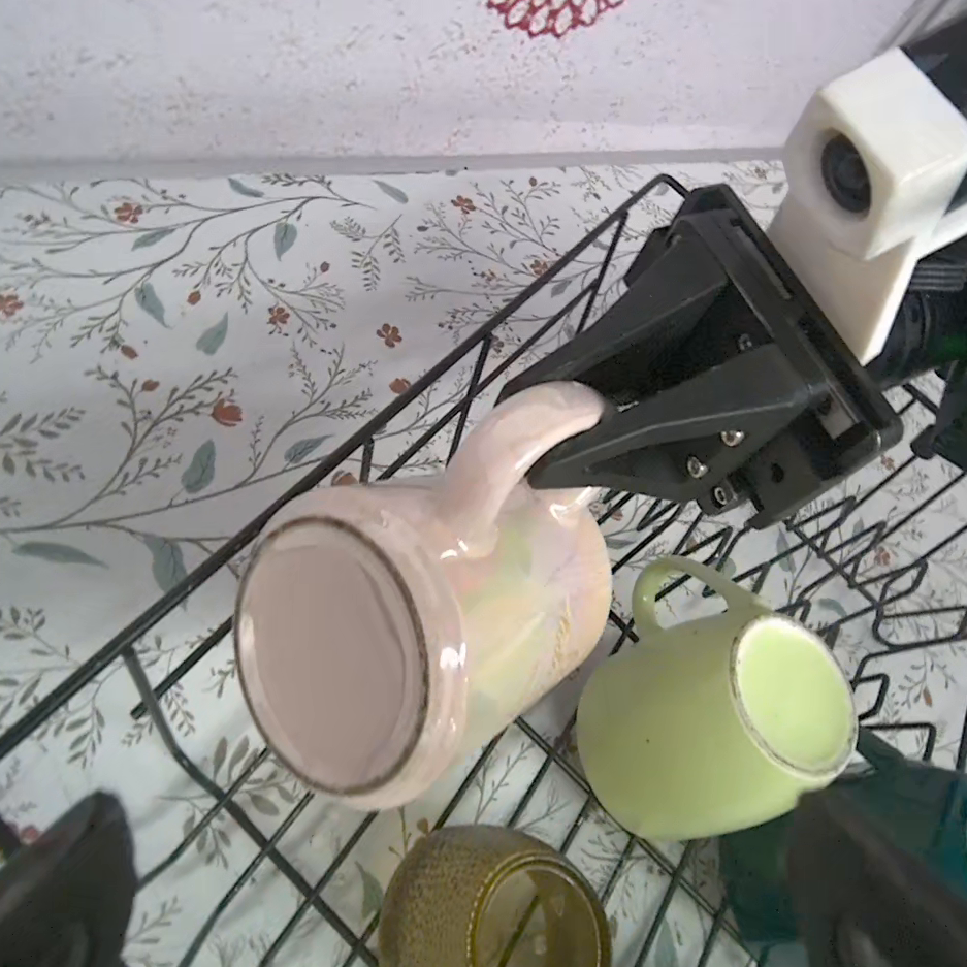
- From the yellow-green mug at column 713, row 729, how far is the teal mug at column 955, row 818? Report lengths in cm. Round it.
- 9cm
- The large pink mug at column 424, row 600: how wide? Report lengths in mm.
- 75mm
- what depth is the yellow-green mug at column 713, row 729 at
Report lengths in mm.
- 261mm
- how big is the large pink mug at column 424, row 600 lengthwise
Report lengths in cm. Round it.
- 12cm
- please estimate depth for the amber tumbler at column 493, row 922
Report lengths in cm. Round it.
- 22cm
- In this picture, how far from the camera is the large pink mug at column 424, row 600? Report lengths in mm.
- 175mm
